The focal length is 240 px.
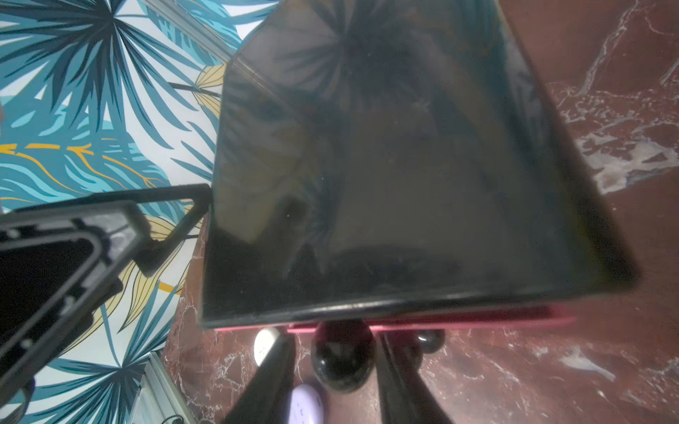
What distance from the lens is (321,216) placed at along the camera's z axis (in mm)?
99

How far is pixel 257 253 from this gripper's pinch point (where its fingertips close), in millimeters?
53

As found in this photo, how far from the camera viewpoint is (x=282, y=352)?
81 millimetres

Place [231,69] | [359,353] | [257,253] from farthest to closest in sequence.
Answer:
1. [231,69]
2. [257,253]
3. [359,353]

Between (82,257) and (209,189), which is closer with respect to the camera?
(82,257)

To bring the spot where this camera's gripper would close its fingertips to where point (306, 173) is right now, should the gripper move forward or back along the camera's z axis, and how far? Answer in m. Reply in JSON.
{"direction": "forward", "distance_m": 0.018}

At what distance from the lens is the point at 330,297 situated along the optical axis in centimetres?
8.5

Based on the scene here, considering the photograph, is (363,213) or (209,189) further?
(209,189)

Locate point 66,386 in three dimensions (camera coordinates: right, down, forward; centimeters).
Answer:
(-53.6, 33.3, 48.0)

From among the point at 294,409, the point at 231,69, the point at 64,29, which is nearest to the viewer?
the point at 231,69

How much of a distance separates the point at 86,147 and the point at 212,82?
0.309m

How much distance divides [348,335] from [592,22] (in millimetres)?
319

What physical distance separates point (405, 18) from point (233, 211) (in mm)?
124

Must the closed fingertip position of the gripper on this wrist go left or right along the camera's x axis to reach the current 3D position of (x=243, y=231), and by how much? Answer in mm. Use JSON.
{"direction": "left", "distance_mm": 49}

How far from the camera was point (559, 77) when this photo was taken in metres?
0.214

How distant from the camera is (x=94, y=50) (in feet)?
1.529

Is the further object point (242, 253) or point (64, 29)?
point (64, 29)

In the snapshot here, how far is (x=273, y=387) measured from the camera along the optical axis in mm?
67

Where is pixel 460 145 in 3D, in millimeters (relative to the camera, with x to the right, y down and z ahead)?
(40, -18, 75)

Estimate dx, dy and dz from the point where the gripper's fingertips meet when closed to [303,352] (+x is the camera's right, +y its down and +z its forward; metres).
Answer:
(-0.039, 0.123, 0.215)

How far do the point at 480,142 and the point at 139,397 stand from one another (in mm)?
805

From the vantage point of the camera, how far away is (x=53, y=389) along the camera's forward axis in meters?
0.466

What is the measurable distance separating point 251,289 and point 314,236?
43mm

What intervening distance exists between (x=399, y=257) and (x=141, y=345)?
74.5 cm

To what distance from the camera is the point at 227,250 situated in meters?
0.134

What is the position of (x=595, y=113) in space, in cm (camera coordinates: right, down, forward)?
(21.3, -7.2, 19.3)

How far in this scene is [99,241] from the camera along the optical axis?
8.4cm
